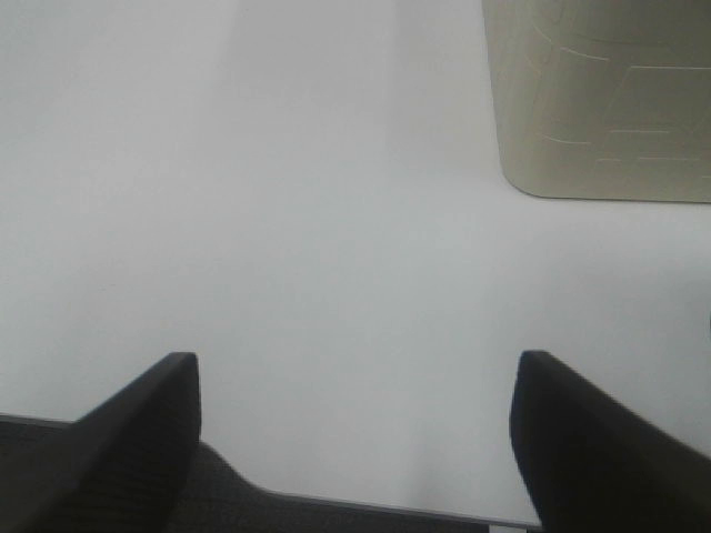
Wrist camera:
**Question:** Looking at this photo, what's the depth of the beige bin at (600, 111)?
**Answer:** 0.333 m from the camera.

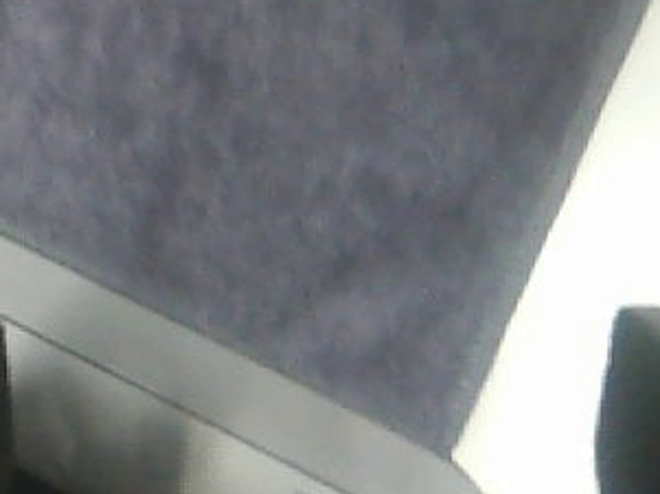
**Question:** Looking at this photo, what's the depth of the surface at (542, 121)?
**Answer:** 0.248 m from the camera.

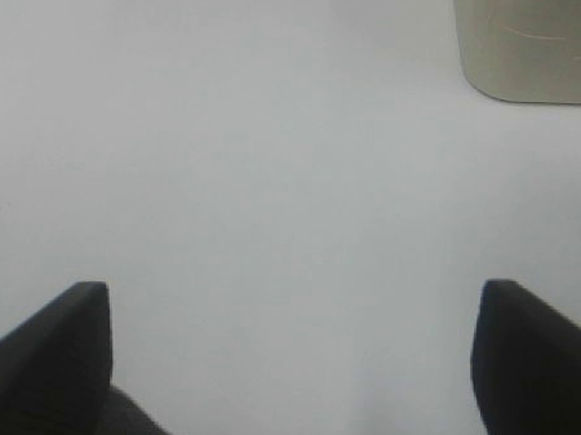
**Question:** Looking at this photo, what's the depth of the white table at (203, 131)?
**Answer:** 0.393 m from the camera.

